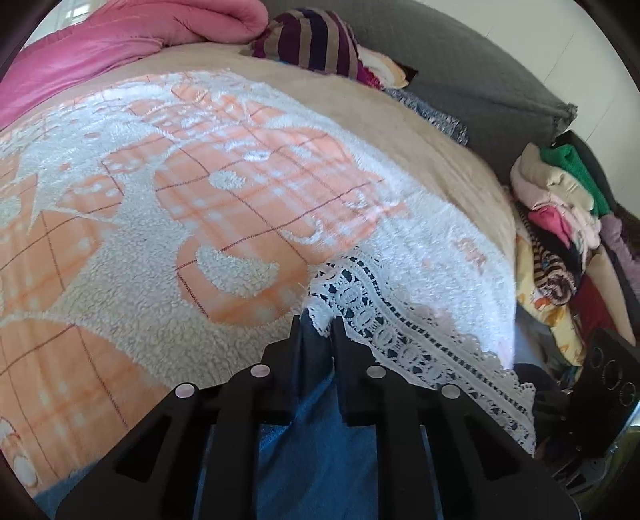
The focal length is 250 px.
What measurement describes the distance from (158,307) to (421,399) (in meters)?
0.131

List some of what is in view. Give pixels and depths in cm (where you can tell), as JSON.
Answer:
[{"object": "tan sheet", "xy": [400, 133], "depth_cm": 45.3}, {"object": "blue pants", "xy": [321, 453], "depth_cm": 8.7}, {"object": "striped pillow", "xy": [317, 39]}, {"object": "gray pillow", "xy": [459, 69]}, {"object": "pink quilt", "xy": [120, 43]}]

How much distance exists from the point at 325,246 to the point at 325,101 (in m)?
0.382

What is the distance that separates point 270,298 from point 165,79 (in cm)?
42.8

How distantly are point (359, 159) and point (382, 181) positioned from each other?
1.51 inches

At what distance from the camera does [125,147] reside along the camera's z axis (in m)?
0.161

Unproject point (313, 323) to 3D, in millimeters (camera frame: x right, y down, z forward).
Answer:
(-2, 27, 111)

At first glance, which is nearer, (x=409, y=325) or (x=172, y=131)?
(x=409, y=325)

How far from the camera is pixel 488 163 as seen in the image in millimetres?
830

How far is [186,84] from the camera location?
265 mm

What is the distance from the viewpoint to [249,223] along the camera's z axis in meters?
0.167

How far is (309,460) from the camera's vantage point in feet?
0.273

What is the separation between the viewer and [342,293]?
12.4cm

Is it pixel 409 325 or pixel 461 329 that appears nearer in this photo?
pixel 409 325

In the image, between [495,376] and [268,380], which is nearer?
[268,380]

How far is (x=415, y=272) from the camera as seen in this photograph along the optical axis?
19.7cm

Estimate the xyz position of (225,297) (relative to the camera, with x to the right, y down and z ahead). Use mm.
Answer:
(-53, 19, 132)

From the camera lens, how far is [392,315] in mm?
130
